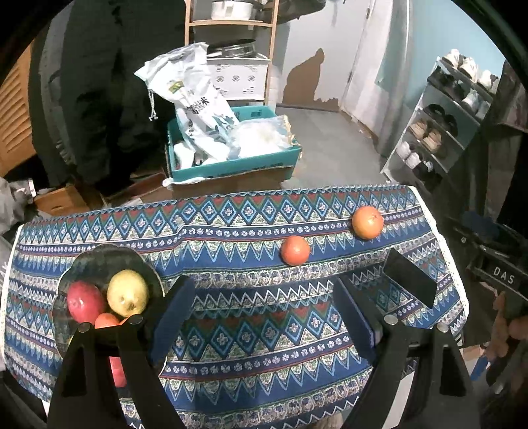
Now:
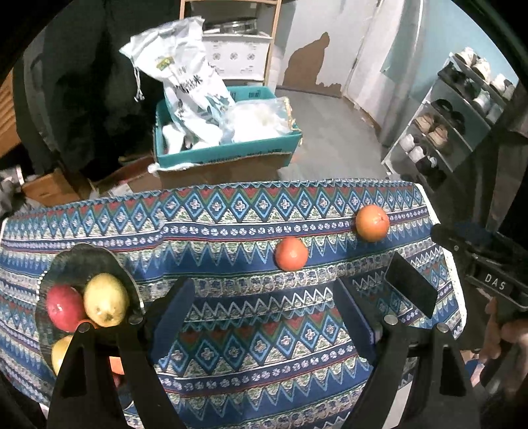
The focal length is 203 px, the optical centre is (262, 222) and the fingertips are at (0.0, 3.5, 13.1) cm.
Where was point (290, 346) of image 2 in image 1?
[298, 333]
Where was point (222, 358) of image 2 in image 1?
[235, 343]
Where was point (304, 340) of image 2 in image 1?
[310, 327]
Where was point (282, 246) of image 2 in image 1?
[286, 244]
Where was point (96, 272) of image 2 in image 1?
[118, 271]
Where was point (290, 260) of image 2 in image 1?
[294, 256]
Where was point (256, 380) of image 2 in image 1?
[267, 365]
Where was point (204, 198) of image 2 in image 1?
[217, 205]
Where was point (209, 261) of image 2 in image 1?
[223, 258]
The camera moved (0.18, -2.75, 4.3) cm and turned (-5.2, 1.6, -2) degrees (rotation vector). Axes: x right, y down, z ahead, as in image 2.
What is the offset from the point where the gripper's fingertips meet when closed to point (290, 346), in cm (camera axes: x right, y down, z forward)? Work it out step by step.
Same point in image 1: (298, 333)
Lens distortion: too large to triangulate
Estimated depth ~ 23.6 cm
Right of the camera ~ 3.8 cm
Down from the camera ~ 16.9 cm
Offset = (right, down, depth) - fingertips = (3.8, 16.9, 23.6) - (0.0, 3.5, 13.1) = (3.8, 13.4, 10.5) cm
Would the fingertips close on that exact spot? no
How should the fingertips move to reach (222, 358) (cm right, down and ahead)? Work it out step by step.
Same point in image 1: (235, 343)
Lens distortion: too large to triangulate
Estimated depth ~ 20.1 cm
Right of the camera ~ -4.9 cm
Down from the camera ~ 16.4 cm
Offset = (right, down, depth) - fingertips = (-4.9, 16.4, 20.1) - (0.0, 3.5, 13.1) = (-4.9, 12.9, 7.0) cm
Would the fingertips close on that exact spot? no
